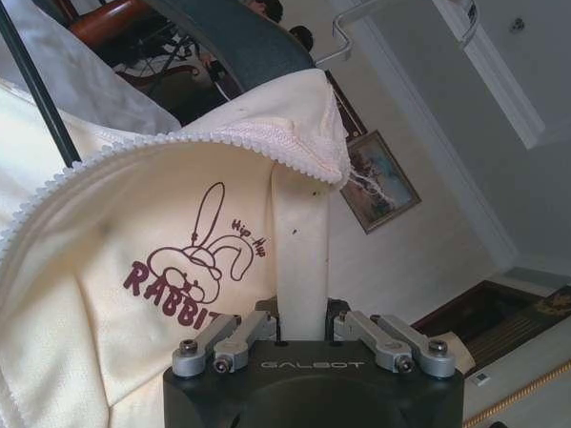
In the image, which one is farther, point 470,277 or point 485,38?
point 470,277

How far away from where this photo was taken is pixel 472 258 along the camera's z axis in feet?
11.668

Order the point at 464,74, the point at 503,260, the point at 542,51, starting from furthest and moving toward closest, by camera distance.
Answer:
the point at 503,260 > the point at 464,74 > the point at 542,51

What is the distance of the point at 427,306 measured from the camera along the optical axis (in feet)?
11.644

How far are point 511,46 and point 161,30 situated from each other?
218.1 centimetres

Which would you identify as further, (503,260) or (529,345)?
(503,260)

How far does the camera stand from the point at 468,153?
10.991ft

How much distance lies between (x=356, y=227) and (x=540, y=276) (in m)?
1.545

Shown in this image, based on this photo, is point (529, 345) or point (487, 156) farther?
point (487, 156)

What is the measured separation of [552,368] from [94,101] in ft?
8.150

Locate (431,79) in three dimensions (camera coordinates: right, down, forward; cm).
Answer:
(125.4, -115.7, 323.3)

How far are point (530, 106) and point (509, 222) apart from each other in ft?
3.988

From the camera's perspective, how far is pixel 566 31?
6.678 feet

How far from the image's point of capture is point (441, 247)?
3566 mm

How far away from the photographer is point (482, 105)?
2.796 metres

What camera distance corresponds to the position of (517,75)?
2.501 m

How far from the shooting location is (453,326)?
3400 millimetres

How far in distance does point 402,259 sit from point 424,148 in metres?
1.090

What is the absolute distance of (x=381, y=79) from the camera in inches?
142.65

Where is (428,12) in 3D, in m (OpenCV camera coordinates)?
(1.051, -1.481, 2.769)

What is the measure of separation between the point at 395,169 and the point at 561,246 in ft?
4.822

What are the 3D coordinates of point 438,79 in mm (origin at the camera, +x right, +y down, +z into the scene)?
(1277, -1119, 3129)

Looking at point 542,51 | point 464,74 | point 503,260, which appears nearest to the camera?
point 542,51
